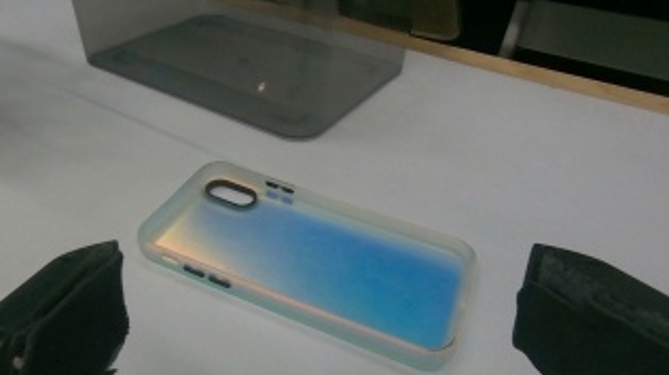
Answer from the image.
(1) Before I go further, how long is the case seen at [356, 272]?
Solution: 15.3 cm.
